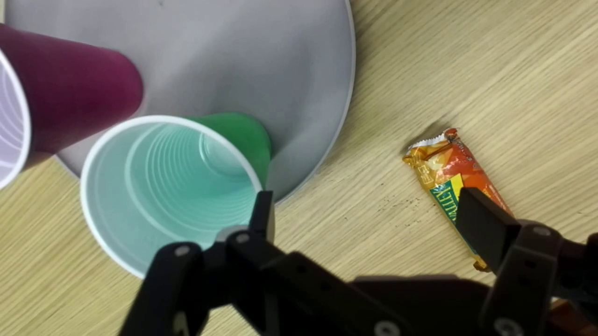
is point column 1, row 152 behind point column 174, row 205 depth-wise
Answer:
no
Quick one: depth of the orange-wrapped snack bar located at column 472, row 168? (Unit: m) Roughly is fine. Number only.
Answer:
0.25
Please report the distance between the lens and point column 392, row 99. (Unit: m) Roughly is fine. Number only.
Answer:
0.26
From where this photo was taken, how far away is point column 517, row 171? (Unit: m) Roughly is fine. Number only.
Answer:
0.27
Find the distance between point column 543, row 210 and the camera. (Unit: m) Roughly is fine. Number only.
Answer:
0.27
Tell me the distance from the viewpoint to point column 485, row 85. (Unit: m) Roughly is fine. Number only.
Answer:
0.25
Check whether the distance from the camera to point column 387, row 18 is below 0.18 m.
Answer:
no
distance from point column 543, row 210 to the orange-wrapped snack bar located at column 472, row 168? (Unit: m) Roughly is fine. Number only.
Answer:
0.08
